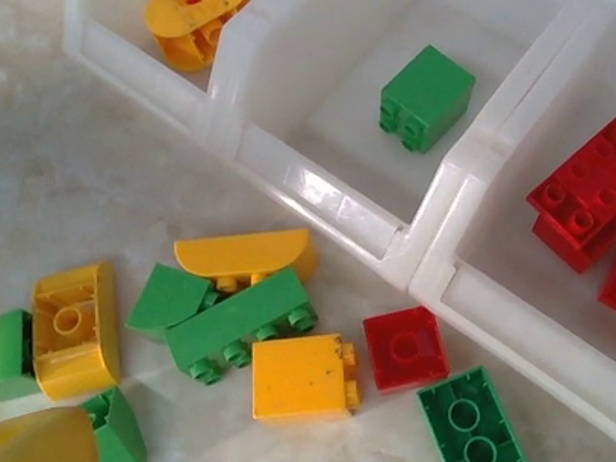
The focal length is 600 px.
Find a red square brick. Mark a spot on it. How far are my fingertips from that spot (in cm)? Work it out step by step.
Where the fingertips would meet: at (372, 437), depth ≈ 9.3 cm
Red square brick: at (406, 347), depth ≈ 26.2 cm
Ahead = object depth − fingertip depth = 26.2 − 9.3 = 16.9 cm
Right of the fingertips ≈ 1.6 cm
Down from the fingertips ≈ 2.4 cm
Total distance = √(ahead² + right² + down²) = √(16.9² + 1.6² + 2.4²) = 17.1 cm
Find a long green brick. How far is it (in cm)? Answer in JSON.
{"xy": [488, 456], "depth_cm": 24.3}
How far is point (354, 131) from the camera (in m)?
0.332
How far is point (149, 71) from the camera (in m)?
0.310
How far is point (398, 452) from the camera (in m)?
0.263
